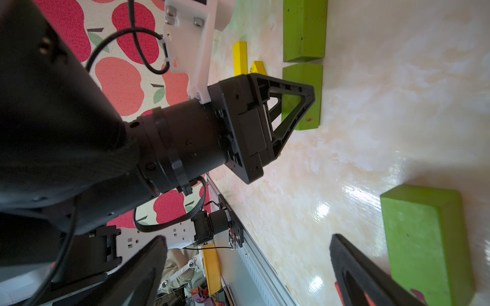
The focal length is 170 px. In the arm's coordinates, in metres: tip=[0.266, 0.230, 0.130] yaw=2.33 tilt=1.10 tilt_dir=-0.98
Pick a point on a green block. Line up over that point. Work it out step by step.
Green block: pixel (305, 13)
Going straight down, the gripper lands at: (375, 190)
Offset right in the picture ≈ -0.070 m
Offset up in the picture ≈ 0.137 m
Picture right, in the arm's axes = (cos(yaw), sin(yaw)) = (cos(2.33), sin(2.33)) = (-0.688, 0.725)
Picture up, in the arm's axes = (-sin(yaw), cos(yaw)) = (-0.725, -0.688)
Move = offset right * picture right + offset up * picture up = -0.070 * (-0.688, 0.725) + 0.137 * (-0.725, -0.688) = (-0.051, -0.145) m
Target = tip + move = (0.266, 0.230) + (-0.051, -0.145) = (0.215, 0.085) m
Length of the move = sqrt((-0.051)^2 + (-0.145)^2) = 0.154 m
Lined up before the move (within 0.02 m)? 0.154 >= 0.02, so no
